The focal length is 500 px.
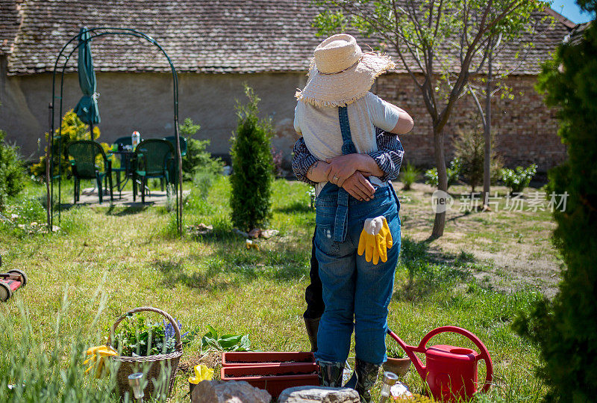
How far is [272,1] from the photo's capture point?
50.3 ft

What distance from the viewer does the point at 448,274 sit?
5.04 m

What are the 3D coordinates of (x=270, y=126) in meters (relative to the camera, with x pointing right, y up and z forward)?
(-0.40, 1.05, 7.08)

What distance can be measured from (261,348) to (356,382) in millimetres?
909

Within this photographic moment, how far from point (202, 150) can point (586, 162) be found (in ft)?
34.6

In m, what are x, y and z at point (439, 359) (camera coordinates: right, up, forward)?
(0.71, -0.79, 2.52)

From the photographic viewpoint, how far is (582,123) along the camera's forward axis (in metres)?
1.65

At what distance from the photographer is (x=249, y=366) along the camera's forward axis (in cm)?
263

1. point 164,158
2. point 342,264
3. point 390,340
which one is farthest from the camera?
point 164,158

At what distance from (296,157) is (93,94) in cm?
823

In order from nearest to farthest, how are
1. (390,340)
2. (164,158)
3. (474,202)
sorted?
(390,340) < (164,158) < (474,202)

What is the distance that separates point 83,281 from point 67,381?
3.08 m

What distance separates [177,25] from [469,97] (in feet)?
28.1

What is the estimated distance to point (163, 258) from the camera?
211 inches

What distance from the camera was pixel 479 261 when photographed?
5770 millimetres

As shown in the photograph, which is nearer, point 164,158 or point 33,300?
point 33,300

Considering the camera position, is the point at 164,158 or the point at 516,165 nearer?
the point at 164,158

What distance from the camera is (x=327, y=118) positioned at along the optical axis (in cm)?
240

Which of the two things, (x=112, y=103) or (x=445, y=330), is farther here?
(x=112, y=103)

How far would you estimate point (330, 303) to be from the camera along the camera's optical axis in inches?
95.3

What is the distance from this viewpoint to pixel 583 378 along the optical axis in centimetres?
175

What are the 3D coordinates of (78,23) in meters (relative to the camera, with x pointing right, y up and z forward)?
(-6.02, 4.87, 13.73)

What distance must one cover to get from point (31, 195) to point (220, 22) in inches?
320
